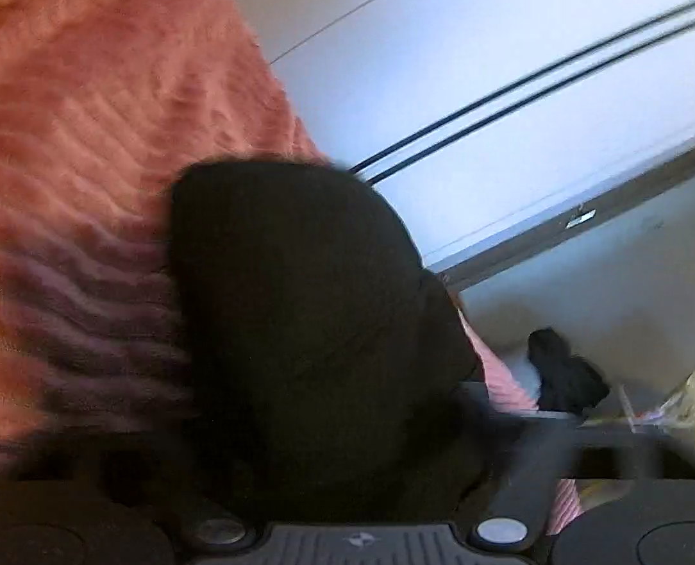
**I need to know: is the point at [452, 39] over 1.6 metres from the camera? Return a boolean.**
False

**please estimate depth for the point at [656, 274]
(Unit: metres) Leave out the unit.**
2.211

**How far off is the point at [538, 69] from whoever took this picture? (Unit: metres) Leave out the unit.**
1.158

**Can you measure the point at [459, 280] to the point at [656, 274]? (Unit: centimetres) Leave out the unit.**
120.0

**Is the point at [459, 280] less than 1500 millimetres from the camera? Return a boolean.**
False

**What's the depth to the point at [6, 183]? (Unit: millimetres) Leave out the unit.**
120

